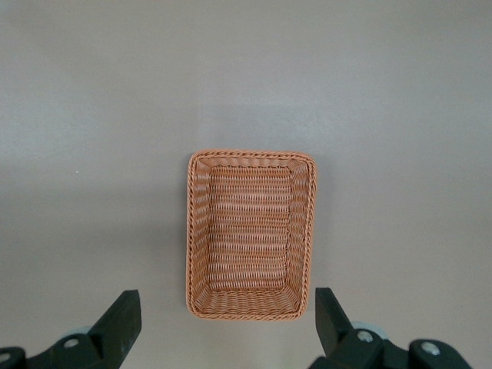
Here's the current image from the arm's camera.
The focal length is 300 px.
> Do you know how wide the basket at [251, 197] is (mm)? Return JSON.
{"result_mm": 242}
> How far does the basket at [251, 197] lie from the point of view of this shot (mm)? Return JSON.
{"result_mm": 627}
